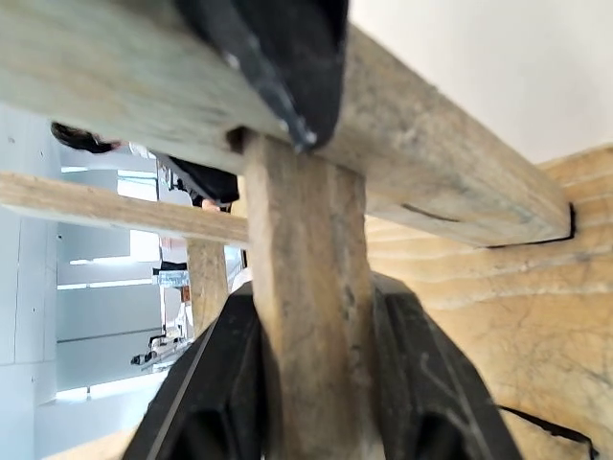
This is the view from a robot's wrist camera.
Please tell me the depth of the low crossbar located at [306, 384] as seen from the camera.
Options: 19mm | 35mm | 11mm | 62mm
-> 62mm
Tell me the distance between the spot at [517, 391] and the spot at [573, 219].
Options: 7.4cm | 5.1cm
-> 7.4cm
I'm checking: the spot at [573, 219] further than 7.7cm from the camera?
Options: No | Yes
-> Yes
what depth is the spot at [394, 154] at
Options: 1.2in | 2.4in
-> 2.4in
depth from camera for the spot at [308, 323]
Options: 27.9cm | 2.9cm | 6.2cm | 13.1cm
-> 6.2cm
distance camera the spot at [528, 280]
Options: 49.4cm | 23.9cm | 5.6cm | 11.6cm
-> 11.6cm
